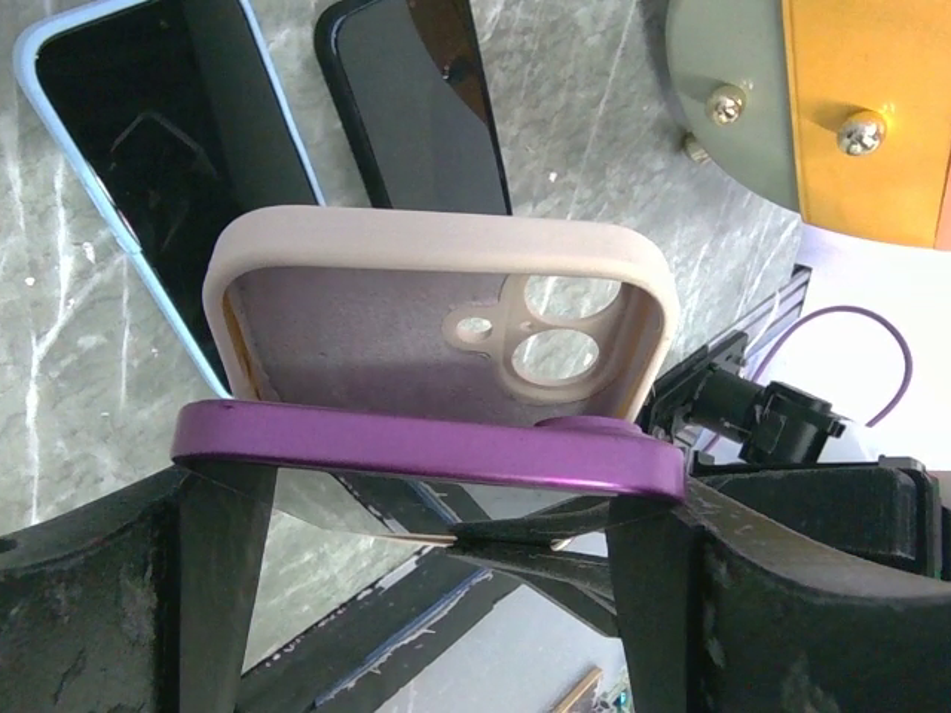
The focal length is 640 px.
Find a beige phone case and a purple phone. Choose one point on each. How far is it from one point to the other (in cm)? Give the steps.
Beige phone case: at (436, 320), depth ~ 10.6 cm
Purple phone: at (427, 449), depth ~ 9.0 cm
Gap across the image ~ 1.9 cm
Depth gap = 10.6 - 9.0 = 1.6 cm
Straight-line distance = sqrt(gap across the image**2 + depth gap**2) = sqrt(1.9**2 + 1.6**2) = 2.5 cm
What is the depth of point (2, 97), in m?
0.186
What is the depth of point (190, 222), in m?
0.227
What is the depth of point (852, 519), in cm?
16.5
